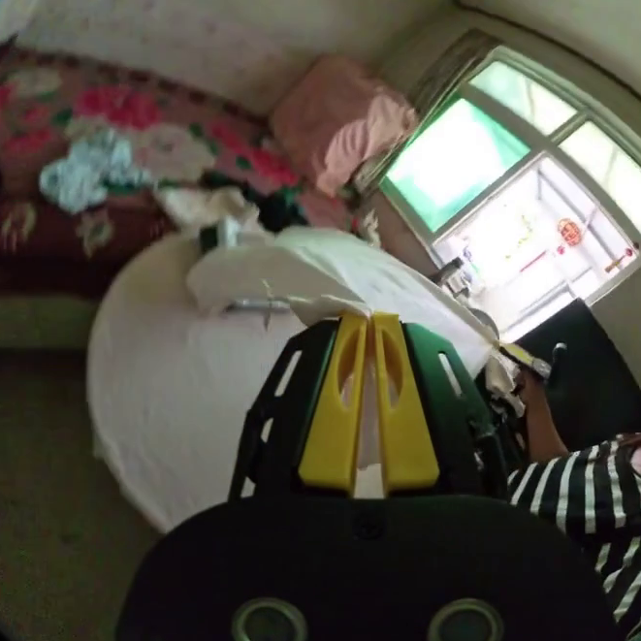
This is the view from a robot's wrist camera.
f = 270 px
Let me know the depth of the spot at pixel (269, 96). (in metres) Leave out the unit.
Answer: 1.74
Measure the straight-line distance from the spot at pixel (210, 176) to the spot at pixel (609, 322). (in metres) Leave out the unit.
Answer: 1.96
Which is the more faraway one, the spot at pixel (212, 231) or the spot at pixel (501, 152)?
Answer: spot at pixel (501, 152)
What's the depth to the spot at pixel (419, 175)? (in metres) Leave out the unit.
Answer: 1.76
